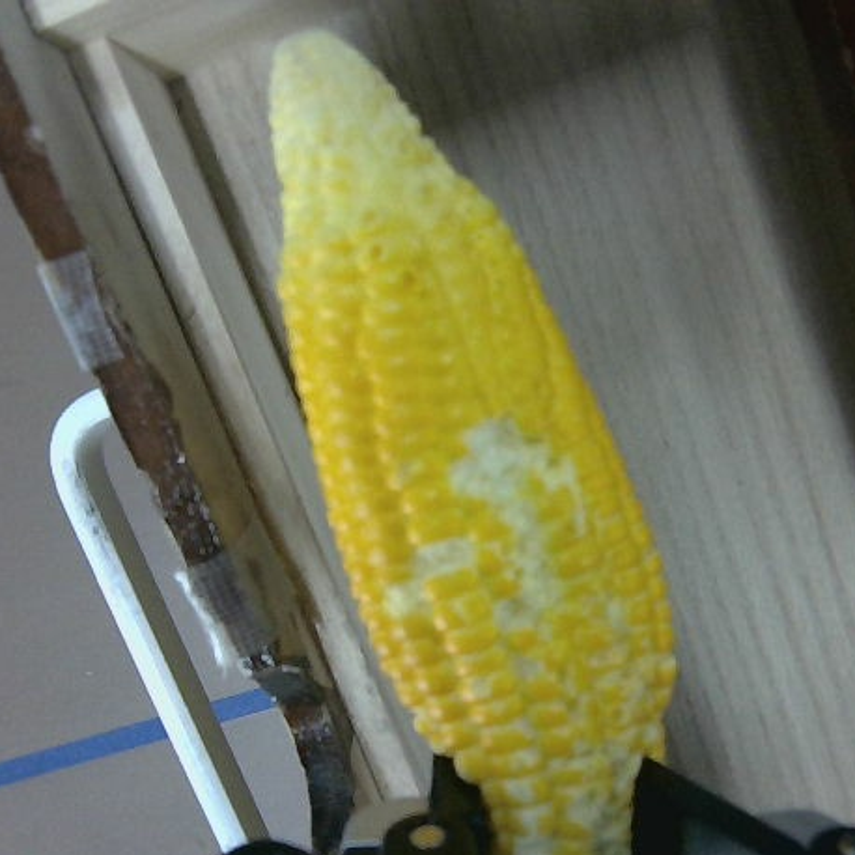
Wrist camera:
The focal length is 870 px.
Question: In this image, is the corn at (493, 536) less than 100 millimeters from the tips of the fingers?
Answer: Yes.

